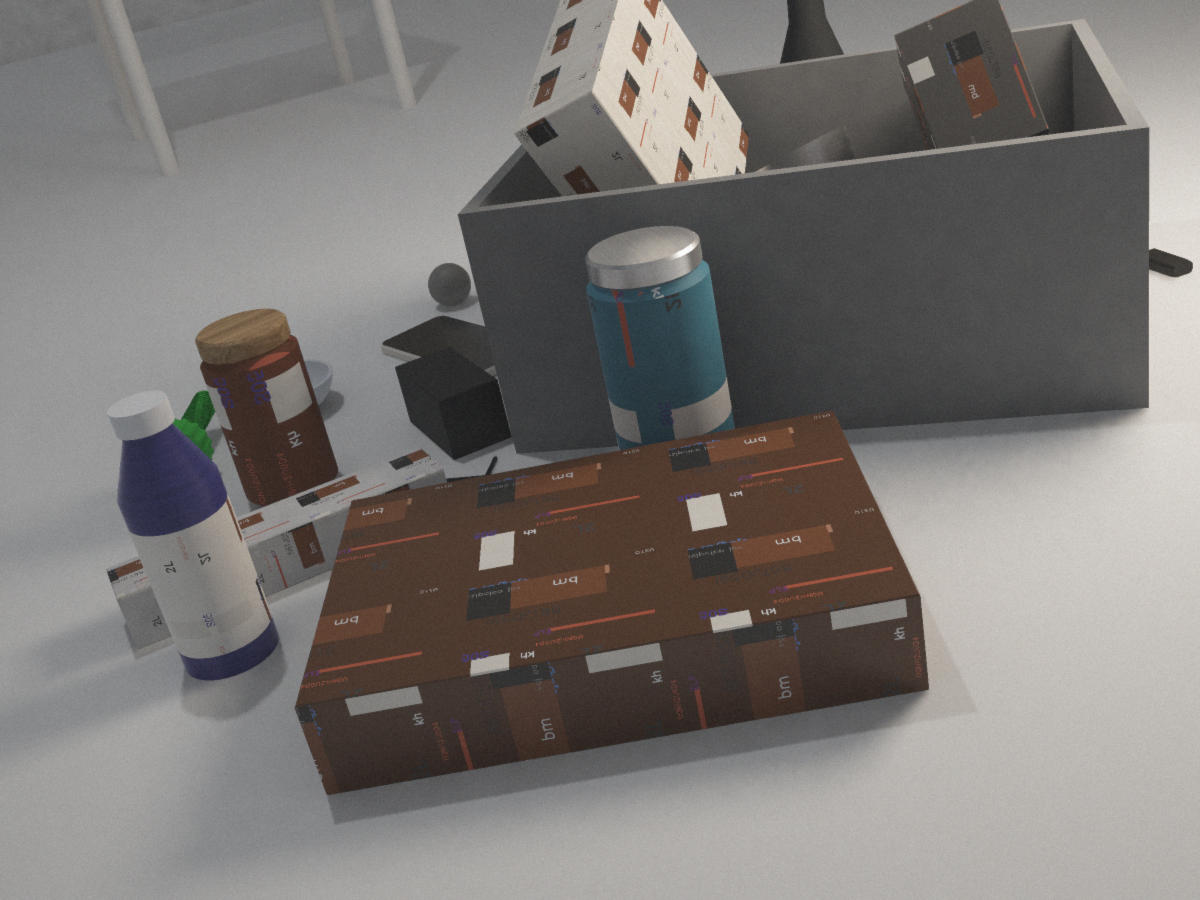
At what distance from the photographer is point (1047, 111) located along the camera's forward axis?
0.98m

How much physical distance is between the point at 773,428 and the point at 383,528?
22.3 centimetres

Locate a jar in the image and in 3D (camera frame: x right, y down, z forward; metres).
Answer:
(658,336), at (0.033, -0.063, 0.725)

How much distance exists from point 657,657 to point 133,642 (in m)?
0.35

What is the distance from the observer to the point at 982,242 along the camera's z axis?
74.9cm

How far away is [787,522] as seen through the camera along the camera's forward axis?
0.64 metres

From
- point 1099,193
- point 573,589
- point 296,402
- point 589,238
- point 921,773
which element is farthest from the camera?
point 296,402

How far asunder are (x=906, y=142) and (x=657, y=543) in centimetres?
51.6

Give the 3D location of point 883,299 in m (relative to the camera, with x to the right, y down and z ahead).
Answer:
(0.170, -0.090, 0.778)

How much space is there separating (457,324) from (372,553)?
448 mm

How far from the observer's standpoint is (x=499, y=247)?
0.81 m

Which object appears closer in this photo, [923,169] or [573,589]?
[573,589]

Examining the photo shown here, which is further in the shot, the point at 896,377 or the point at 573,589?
the point at 896,377

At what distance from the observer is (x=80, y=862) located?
59.4cm

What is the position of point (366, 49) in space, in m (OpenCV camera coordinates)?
(-0.485, -0.832, 2.700)

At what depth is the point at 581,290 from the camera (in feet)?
2.67

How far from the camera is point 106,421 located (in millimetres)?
1083

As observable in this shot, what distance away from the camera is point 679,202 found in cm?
77.4

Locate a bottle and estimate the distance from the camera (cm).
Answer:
(189,543), 66.9 cm
